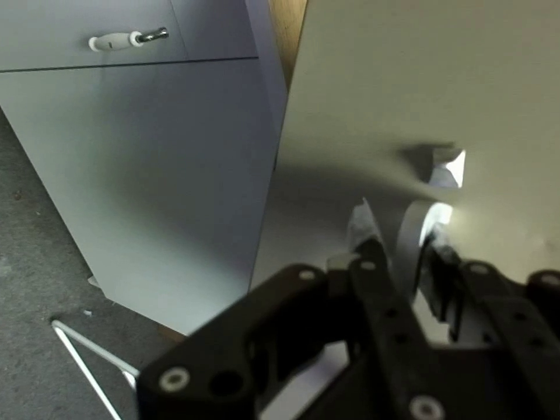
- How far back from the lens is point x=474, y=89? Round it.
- About 15 cm.
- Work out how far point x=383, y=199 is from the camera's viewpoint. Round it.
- About 19 cm.
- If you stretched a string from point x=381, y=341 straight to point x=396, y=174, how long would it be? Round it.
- About 11 cm.
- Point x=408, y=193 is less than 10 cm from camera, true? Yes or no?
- No.
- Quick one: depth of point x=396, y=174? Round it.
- About 18 cm.
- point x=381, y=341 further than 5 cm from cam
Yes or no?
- Yes.
